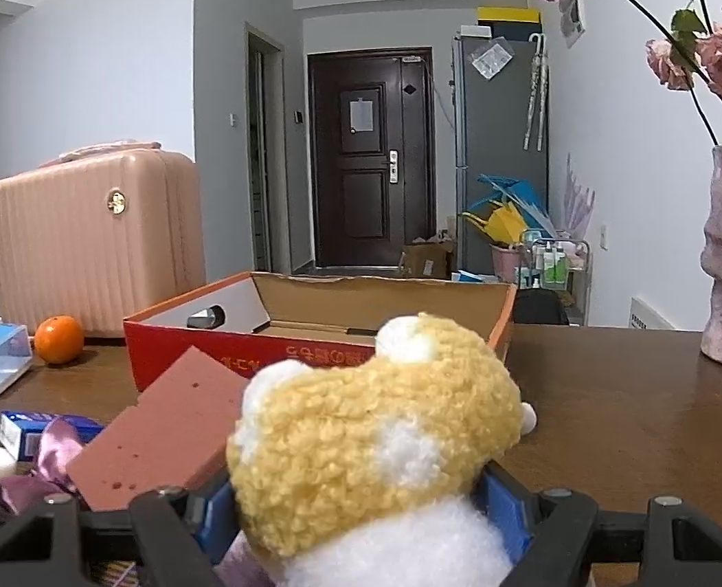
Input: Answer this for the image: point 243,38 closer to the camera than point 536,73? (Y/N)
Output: N
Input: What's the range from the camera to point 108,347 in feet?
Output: 1.9 feet
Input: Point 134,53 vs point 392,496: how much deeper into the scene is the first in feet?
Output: 8.2 feet
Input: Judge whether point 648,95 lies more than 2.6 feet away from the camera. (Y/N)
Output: Y
